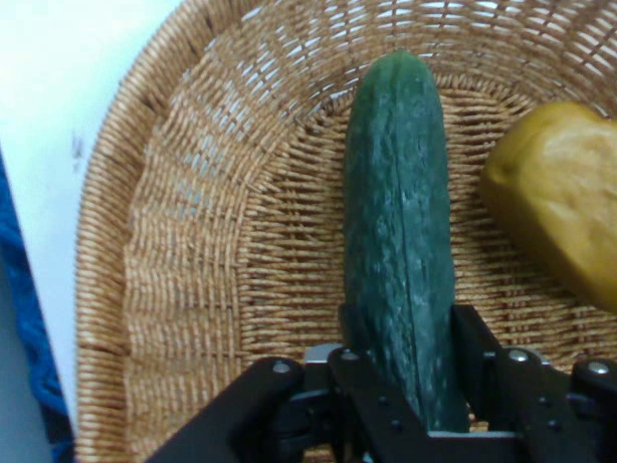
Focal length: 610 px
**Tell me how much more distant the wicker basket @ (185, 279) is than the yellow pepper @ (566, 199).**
about 3.8 cm

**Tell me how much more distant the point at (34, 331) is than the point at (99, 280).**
about 32.2 cm

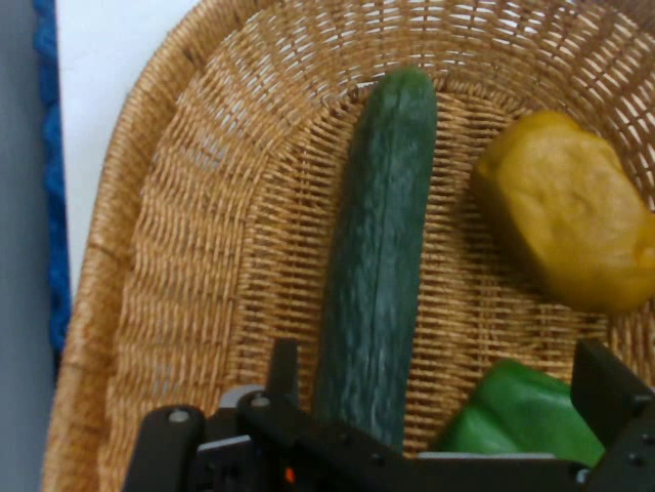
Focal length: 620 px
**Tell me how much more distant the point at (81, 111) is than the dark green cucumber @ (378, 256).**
about 12.0 cm

